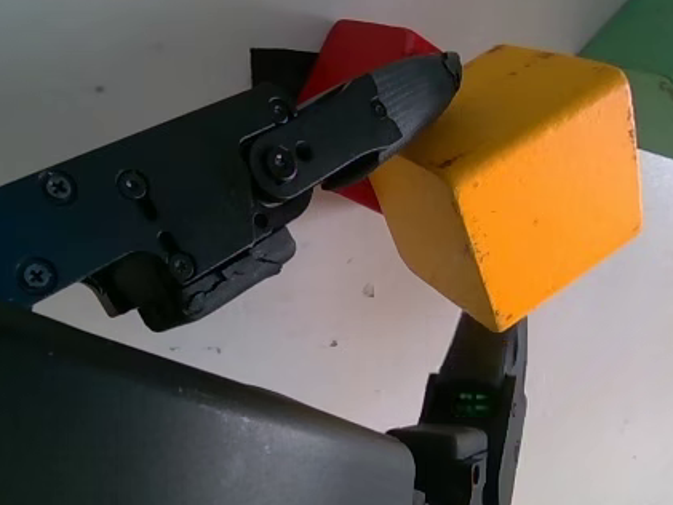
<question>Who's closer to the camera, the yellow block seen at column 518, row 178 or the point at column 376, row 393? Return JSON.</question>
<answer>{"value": "yellow block seen at column 518, row 178"}</answer>
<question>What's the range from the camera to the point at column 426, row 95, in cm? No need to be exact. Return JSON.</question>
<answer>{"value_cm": 12}</answer>
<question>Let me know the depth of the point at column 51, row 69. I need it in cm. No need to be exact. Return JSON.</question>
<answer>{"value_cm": 17}</answer>
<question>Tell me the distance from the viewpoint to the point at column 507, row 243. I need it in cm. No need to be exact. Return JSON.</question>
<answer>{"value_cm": 13}</answer>
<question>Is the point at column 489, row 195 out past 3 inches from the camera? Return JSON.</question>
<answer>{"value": true}</answer>
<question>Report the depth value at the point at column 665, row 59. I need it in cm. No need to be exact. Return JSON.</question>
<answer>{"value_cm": 21}</answer>
